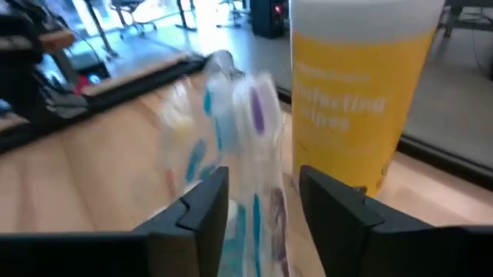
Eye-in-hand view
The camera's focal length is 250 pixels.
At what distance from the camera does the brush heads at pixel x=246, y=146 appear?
0.145 meters.
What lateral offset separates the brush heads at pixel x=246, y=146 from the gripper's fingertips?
Left 0.010 meters.
